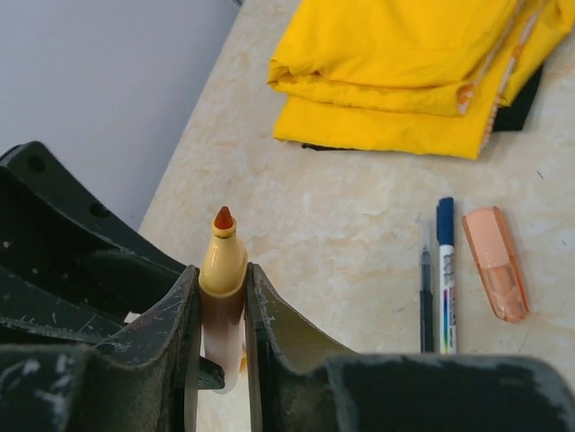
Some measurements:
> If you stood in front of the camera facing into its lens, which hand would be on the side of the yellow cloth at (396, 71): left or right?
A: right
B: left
B
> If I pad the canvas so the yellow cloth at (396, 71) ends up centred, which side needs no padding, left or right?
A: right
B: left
B
